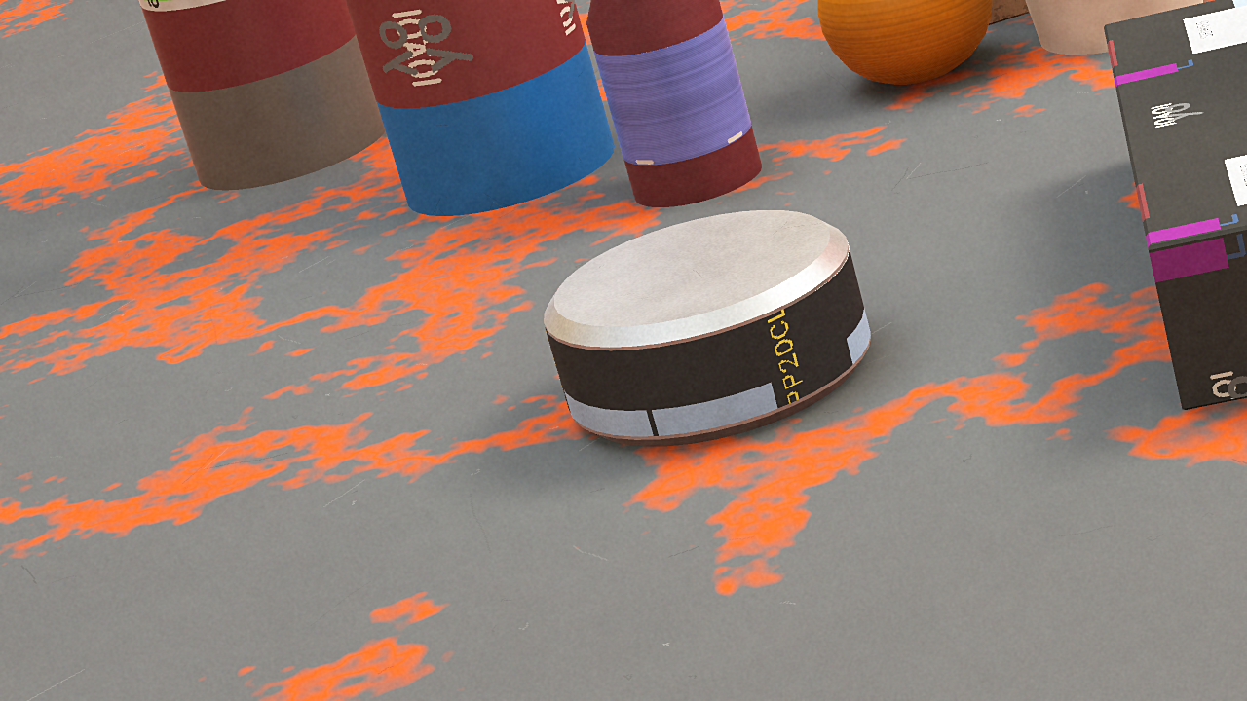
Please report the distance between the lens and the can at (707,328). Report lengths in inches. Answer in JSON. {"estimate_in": 30.0}
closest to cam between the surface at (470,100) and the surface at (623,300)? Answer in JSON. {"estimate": "surface at (623,300)"}
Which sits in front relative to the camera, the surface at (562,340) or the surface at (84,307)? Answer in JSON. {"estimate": "surface at (562,340)"}
